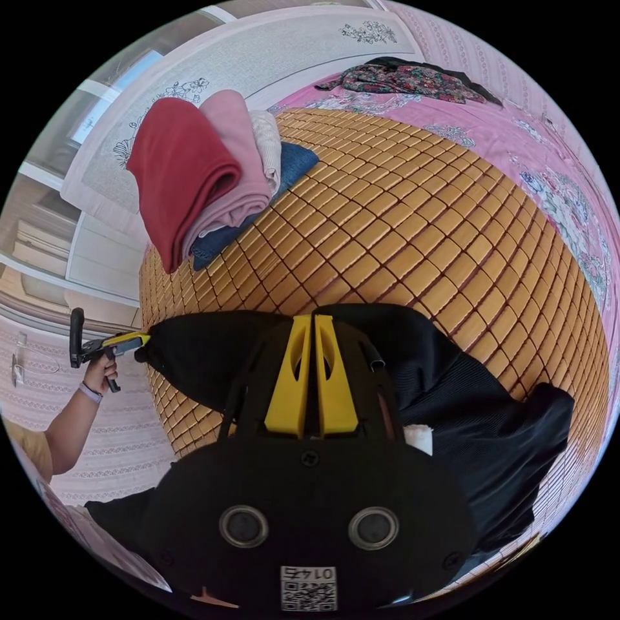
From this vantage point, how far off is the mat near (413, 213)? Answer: 6.1 inches or so.
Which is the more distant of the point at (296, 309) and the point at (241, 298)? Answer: The point at (241, 298) is the farther one.
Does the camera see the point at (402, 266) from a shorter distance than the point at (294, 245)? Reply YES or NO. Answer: YES
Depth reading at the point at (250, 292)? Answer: About 8.4 inches from the camera.
